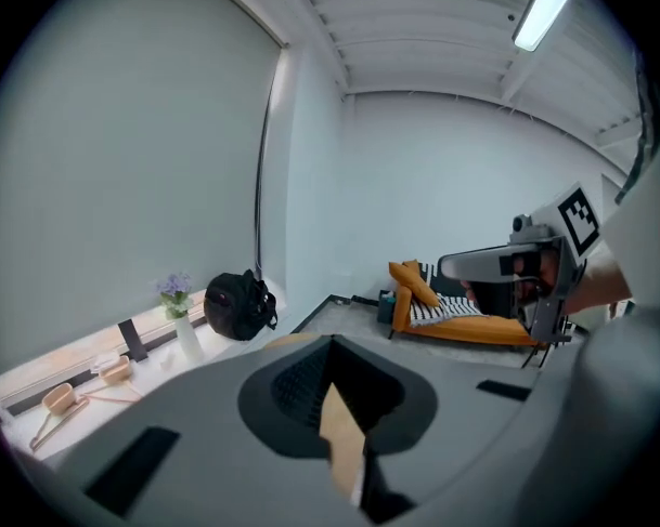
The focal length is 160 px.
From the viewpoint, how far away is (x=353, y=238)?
191.2 centimetres

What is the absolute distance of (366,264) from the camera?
1.938m

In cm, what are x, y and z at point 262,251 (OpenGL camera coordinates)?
(-49.8, 8.7, -116.2)

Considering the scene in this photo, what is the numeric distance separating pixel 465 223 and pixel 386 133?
1.316 m

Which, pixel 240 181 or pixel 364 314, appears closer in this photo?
pixel 240 181

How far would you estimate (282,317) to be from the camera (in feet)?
3.799

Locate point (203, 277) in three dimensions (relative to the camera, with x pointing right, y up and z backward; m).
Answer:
(-0.698, -0.081, -0.771)

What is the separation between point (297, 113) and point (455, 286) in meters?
2.122

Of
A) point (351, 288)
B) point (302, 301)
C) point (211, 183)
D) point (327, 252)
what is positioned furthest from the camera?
point (351, 288)

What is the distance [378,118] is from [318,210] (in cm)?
137.5

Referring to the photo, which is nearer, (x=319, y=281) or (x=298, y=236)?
(x=298, y=236)

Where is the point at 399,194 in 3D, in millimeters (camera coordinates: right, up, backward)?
(754, 751, -1620)

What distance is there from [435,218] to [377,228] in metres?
0.641

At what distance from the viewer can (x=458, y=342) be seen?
127.9 centimetres

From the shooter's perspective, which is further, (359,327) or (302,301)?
(359,327)

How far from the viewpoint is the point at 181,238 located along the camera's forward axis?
0.623 meters

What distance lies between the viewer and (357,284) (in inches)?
80.26

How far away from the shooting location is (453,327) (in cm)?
109.7

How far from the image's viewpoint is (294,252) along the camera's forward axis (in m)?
1.180

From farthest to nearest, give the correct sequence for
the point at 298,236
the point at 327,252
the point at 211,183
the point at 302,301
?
the point at 327,252, the point at 302,301, the point at 298,236, the point at 211,183

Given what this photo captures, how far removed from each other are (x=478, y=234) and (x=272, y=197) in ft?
6.670

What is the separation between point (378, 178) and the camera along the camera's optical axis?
1647 mm

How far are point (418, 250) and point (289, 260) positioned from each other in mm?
1387
